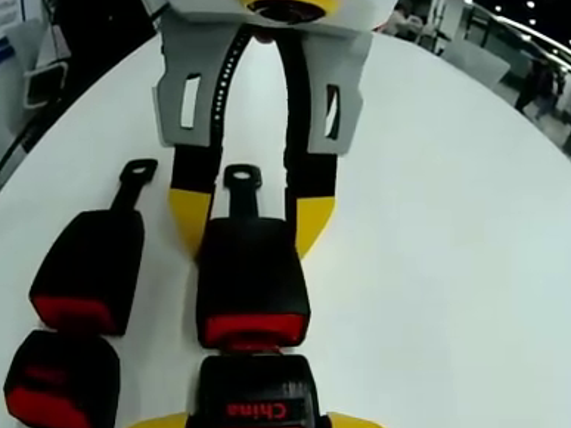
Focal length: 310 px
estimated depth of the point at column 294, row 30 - 13 centimeters
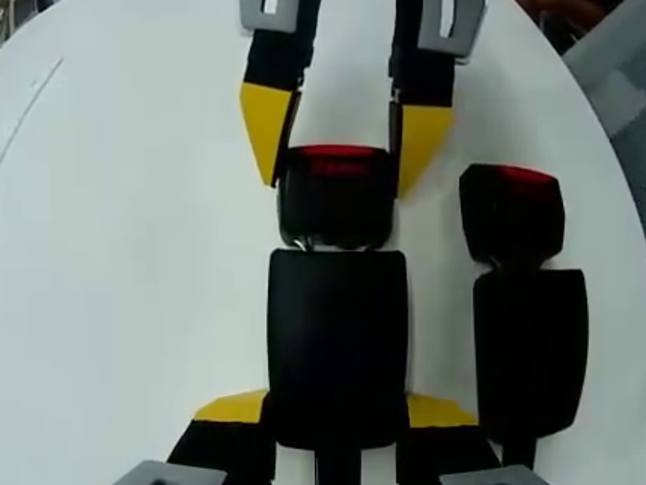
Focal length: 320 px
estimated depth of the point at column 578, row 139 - 18 centimeters
